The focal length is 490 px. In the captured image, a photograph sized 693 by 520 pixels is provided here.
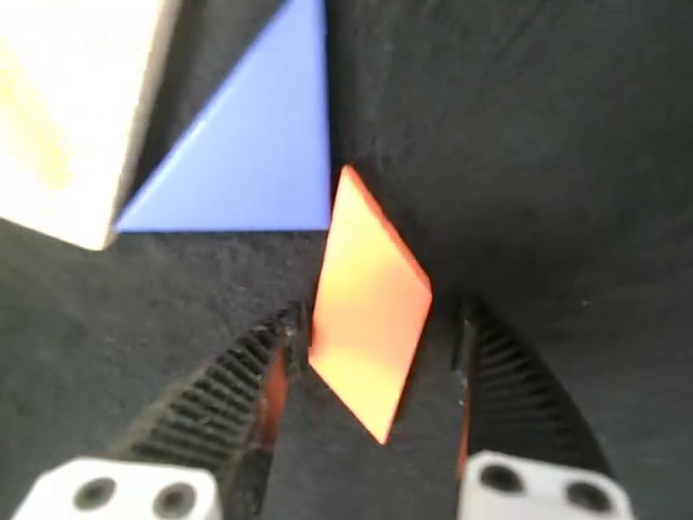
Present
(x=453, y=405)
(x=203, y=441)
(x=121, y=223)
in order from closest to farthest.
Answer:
(x=203, y=441)
(x=121, y=223)
(x=453, y=405)

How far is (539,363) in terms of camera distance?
0.100 meters

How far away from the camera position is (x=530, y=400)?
9.1 centimetres

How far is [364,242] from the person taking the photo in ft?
0.361

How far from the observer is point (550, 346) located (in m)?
0.124

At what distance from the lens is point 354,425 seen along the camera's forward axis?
138 mm

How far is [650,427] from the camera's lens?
13.4 cm

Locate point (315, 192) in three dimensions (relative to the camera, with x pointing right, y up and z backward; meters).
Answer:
(-0.005, 0.012, -0.101)

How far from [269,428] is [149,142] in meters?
0.064

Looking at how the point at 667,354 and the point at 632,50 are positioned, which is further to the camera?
the point at 667,354

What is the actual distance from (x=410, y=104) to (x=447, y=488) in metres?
0.113

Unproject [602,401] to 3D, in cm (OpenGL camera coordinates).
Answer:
(6.9, -3.9, -13.1)

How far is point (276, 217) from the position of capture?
0.104m

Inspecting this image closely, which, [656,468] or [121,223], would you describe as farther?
[656,468]

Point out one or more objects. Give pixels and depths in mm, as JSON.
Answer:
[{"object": "wooden tray", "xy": [65, 120], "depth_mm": 95}, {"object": "black table", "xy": [520, 130], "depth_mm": 101}, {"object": "indigo triangle", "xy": [250, 164], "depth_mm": 98}]

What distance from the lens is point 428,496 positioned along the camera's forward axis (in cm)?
15.0

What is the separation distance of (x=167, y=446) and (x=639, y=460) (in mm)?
130

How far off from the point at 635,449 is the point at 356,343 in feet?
0.283
